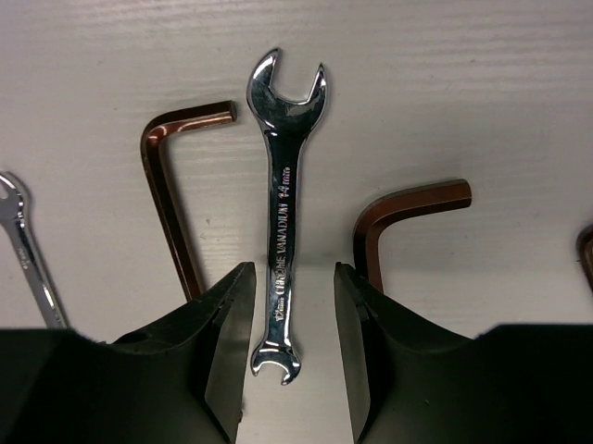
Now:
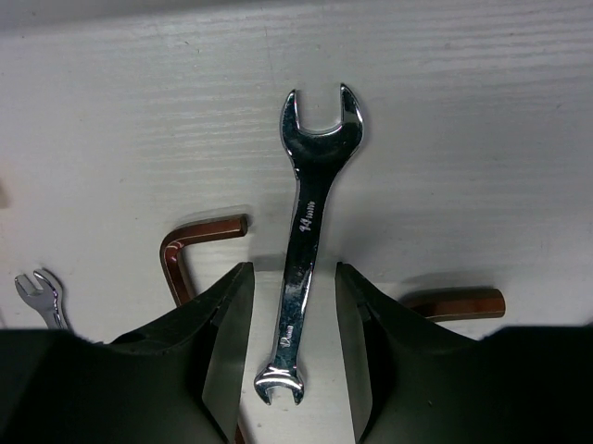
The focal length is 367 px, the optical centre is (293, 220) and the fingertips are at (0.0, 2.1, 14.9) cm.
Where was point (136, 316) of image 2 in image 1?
[113, 228]
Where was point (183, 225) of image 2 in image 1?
[166, 112]
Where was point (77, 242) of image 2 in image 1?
[48, 139]
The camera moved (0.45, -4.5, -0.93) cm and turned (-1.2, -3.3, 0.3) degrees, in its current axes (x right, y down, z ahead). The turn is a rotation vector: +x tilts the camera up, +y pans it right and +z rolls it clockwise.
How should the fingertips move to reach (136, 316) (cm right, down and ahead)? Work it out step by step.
Same point in image 1: (113, 228)
Lens distortion: small
Corrected for the turn = (113, 228) rotated by (1.2, 3.3, -0.3) degrees = (139, 221)
Disparity in y = 221 - 316 = -95 px
Pixels from centre = 221 - 220 = 1 px
Depth = (focal length * move down - pixels from centre * move ahead) / disparity = (367 * (-4.5) - 1 * (-0.93)) / (-95) = (-1651.5 - (-0.93)) / (-95) = -1650.57 / (-95) = 17.4 cm
Right of the camera = (x - centre x) * depth / focal length = (136 - 293) * 17.4 / 367 = -7.4 cm
Down from the camera = (y - centre y) * depth / focal length = (316 - 220) * 17.4 / 367 = 4.6 cm
Offset = (right, down, depth) - fingertips = (-7.4, 4.6, 17.4) - (0.0, 2.1, 14.9) = (-7.4, 2.5, 2.5) cm
Between the fingers? no
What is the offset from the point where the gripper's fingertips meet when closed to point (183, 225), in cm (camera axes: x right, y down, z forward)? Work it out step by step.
Same point in image 1: (166, 112)
Lens distortion: small
Corrected for the turn = (166, 112) rotated by (1.2, 3.3, -0.3) degrees = (188, 106)
Disparity in y = 106 - 225 = -119 px
Pixels from centre = 106 - 220 = -114 px
Depth = (focal length * move down - pixels from centre * move ahead) / disparity = (367 * (-4.5) - (-114) * (-0.93)) / (-119) = (-1651.5 - 106.02) / (-119) = -1757.52 / (-119) = 14.8 cm
Right of the camera = (x - centre x) * depth / focal length = (183 - 293) * 14.8 / 367 = -4.4 cm
Down from the camera = (y - centre y) * depth / focal length = (225 - 220) * 14.8 / 367 = 0.2 cm
Offset = (right, down, depth) - fingertips = (-4.4, 0.2, 14.8) - (0.0, 2.1, 14.9) = (-4.4, -1.9, -0.1) cm
Between the fingers? maybe
